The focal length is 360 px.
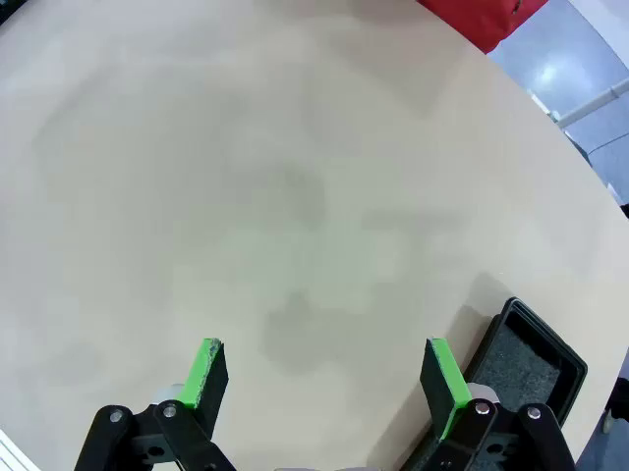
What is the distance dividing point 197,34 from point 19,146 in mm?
193

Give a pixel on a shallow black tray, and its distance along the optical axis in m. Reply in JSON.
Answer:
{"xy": [527, 358], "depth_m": 0.260}

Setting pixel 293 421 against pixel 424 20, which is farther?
pixel 424 20

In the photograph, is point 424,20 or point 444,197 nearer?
point 444,197

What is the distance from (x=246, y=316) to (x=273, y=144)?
132 millimetres

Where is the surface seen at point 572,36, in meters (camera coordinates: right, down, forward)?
(1.432, -1.156, 1.349)

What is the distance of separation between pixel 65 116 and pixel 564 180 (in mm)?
499

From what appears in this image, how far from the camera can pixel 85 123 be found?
0.793ft

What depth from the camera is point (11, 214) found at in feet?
0.720

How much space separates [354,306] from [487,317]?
0.123 metres

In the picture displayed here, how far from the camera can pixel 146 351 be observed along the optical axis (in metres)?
0.228

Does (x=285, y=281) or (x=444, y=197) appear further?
(x=444, y=197)

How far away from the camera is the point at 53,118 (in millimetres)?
236

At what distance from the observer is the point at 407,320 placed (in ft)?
0.865

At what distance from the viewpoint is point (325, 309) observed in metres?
0.255

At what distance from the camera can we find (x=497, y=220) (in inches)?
11.48

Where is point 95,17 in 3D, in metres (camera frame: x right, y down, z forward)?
(-0.224, -0.230, 0.255)

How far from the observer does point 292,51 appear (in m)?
0.282
